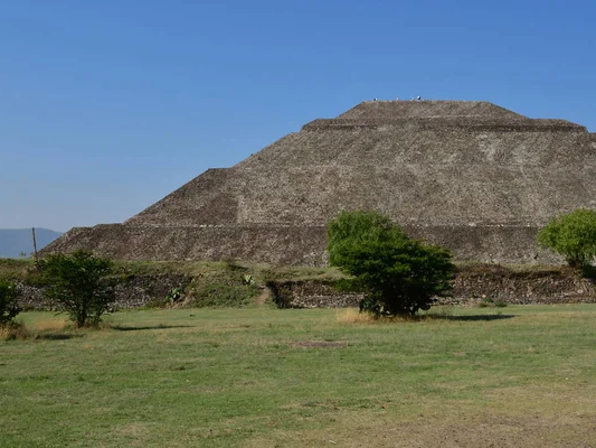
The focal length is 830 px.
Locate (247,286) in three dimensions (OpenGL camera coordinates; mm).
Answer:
(-1977, -2437, -32770)

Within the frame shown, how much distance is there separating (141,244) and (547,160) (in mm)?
33053

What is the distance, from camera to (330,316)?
24.3m

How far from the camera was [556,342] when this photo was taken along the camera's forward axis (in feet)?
49.3

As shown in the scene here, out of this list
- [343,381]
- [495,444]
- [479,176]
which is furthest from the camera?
[479,176]

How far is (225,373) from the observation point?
11697mm

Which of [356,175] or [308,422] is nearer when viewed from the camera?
[308,422]

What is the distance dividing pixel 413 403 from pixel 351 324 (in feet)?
35.6

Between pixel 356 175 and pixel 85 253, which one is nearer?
pixel 85 253

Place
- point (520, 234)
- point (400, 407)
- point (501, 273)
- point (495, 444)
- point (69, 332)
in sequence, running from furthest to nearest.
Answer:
1. point (520, 234)
2. point (501, 273)
3. point (69, 332)
4. point (400, 407)
5. point (495, 444)

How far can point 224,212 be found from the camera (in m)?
59.0

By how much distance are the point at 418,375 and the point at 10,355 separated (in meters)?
7.18

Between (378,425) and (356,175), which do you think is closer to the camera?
(378,425)

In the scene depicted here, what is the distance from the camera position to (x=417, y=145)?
229 ft

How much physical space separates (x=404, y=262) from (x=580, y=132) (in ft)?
182

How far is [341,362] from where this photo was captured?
12.7m

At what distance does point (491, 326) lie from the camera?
18542mm

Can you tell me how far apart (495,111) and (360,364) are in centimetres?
7021

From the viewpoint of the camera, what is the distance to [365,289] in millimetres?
21683

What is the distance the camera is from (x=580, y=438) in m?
7.79

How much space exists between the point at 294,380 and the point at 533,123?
2599 inches

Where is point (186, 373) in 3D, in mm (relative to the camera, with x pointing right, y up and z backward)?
(-1570, -2096, -11709)

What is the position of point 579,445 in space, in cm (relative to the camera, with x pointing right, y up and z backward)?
(255, -200, -757)
